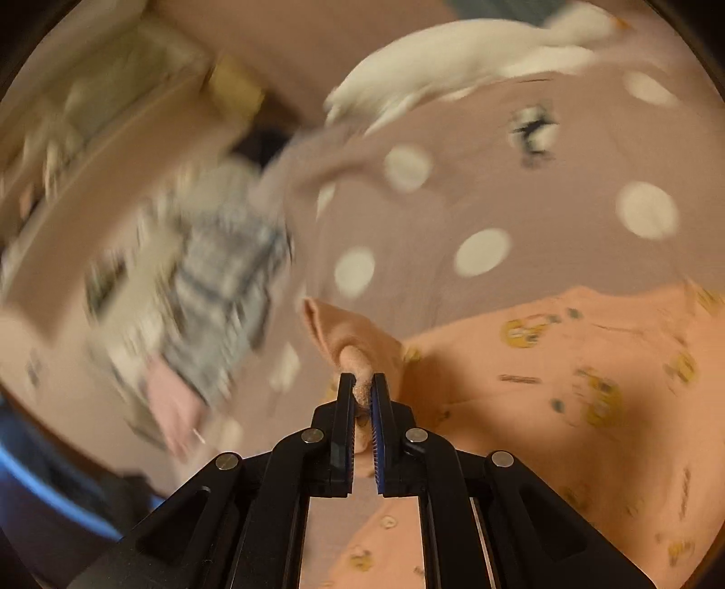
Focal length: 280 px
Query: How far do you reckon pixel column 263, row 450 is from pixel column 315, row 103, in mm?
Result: Roughly 1450 millimetres.
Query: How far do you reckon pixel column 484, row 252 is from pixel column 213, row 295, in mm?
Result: Roughly 701 millimetres.
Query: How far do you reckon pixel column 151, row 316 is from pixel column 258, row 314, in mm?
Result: Roughly 383 millimetres.
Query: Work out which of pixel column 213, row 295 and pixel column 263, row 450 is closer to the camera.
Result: Pixel column 263, row 450.
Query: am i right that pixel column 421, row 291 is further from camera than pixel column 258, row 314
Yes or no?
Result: No.
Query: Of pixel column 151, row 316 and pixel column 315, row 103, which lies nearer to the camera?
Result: Pixel column 151, row 316.
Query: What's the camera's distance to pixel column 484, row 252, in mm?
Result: Roughly 288 millimetres.
